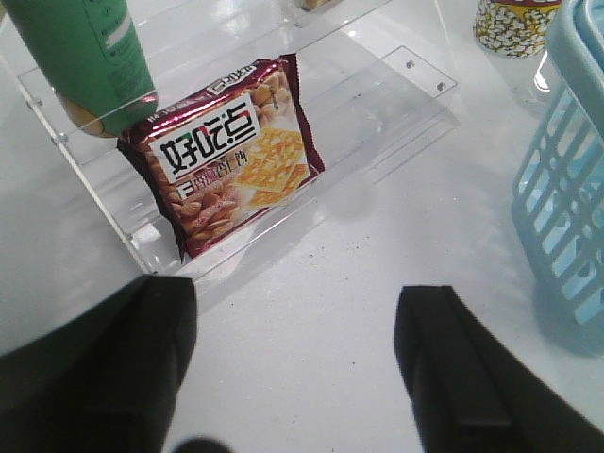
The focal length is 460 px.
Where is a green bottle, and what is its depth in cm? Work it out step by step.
Position in the image: (82, 42)
Opposite edges: (45, 76), (133, 26)
Apparent size = sqrt((133 - 45)^2 + (76 - 26)^2) = 101 px
True size: about 6.4 cm
Distance = focal length * true size / apparent size = 460 * 6.4 / 101 = 29.1 cm
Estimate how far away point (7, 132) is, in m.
0.48
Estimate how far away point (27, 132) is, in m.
0.48
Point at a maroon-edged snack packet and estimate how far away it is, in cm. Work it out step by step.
Position in the image: (225, 155)
Opposite edges: (155, 196), (302, 111)
Apparent size = sqrt((302 - 155)^2 + (196 - 111)^2) = 170 px
True size: about 13.4 cm
Distance = focal length * true size / apparent size = 460 * 13.4 / 170 = 36.3 cm
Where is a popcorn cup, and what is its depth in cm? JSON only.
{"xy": [511, 27], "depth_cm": 50.7}
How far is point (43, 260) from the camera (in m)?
0.40
